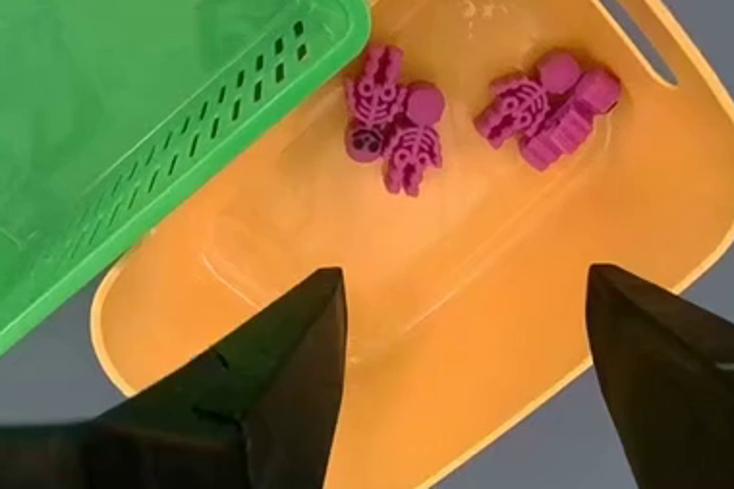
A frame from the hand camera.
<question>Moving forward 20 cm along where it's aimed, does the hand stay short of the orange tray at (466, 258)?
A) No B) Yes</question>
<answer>A</answer>
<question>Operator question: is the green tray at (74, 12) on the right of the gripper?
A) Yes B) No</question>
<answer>B</answer>
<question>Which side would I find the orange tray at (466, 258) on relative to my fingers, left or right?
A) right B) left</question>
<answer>A</answer>
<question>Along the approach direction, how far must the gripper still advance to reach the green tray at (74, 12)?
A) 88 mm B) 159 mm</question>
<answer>A</answer>
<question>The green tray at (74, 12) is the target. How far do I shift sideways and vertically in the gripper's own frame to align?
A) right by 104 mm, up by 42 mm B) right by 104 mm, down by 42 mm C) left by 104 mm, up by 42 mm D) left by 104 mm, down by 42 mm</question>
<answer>C</answer>
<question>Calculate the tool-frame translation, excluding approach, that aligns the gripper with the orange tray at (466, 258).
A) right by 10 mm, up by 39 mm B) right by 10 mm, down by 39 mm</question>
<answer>B</answer>
